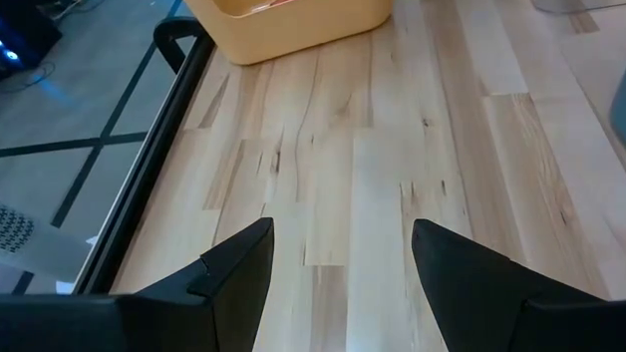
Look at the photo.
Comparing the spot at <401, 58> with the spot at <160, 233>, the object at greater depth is the spot at <401, 58>.
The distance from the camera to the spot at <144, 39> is 254.2 centimeters.
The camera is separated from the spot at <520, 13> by 38.5 centimeters.
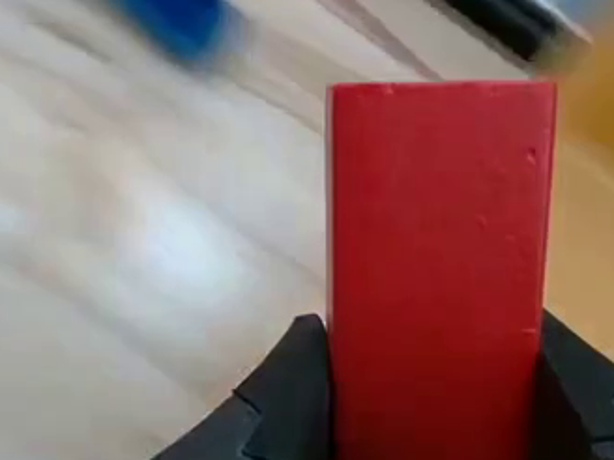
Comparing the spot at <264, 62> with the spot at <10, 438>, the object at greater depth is the spot at <264, 62>.
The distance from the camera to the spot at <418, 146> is 7.9 centimeters.
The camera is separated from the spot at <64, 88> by 28.5 centimeters.
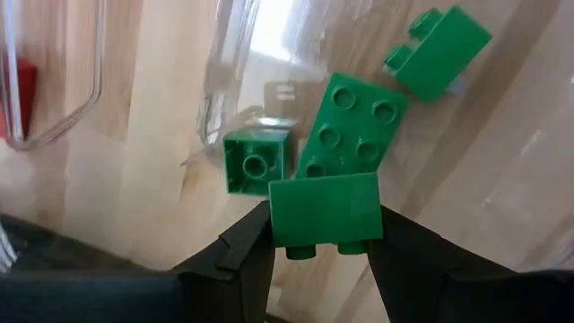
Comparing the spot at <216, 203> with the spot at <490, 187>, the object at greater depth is the spot at <216, 203>.
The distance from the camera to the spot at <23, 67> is 18.0 centimeters.
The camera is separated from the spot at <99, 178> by 20.7 centimeters.
